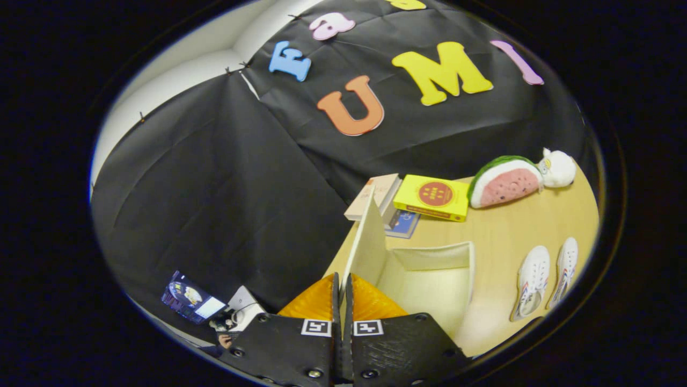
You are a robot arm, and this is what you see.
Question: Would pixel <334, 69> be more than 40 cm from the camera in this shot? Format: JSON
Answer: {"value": true}

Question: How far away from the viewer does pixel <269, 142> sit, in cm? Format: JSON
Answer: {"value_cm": 87}

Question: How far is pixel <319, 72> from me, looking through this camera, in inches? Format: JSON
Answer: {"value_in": 27}

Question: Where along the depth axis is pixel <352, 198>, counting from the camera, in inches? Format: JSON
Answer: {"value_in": 45}

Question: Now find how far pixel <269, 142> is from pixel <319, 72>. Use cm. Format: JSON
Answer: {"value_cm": 54}

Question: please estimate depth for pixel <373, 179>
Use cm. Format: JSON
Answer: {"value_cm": 85}

